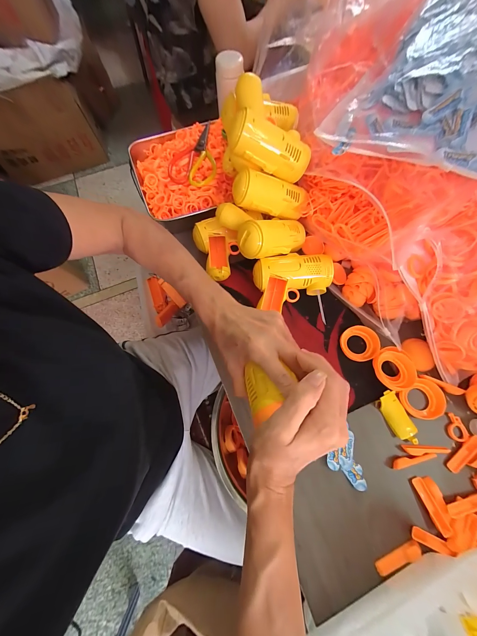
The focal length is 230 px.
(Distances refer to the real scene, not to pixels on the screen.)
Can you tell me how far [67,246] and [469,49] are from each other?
511mm

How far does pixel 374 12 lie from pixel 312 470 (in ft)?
2.27

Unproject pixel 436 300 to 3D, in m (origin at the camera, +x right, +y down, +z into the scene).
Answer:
(0.290, -0.026, 0.334)

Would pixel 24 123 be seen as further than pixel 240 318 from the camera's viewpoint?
Yes

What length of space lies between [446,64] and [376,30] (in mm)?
198

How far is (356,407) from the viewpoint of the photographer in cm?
35.0

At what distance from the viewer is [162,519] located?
1.318 feet

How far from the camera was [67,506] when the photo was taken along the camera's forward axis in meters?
0.17

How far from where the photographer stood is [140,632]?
363 millimetres

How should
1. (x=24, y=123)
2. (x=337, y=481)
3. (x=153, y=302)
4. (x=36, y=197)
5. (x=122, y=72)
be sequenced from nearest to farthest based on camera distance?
1. (x=36, y=197)
2. (x=337, y=481)
3. (x=153, y=302)
4. (x=24, y=123)
5. (x=122, y=72)

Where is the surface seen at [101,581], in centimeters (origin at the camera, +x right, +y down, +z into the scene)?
(-48.2, 92.5, 79.8)

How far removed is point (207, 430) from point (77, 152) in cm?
185.0

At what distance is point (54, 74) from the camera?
1.11m

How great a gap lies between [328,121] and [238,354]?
14.36 inches

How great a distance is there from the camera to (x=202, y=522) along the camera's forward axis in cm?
41.8

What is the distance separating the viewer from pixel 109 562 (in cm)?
81.4

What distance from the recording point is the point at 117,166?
4.969 feet

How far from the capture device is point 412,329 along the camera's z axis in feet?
1.30

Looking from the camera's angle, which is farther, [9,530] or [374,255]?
[374,255]

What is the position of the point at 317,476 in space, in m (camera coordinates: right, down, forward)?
(0.113, 0.225, 0.323)

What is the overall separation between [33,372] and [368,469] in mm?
413

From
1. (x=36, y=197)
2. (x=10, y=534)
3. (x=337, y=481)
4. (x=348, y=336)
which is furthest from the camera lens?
(x=348, y=336)

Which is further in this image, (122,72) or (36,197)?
(122,72)
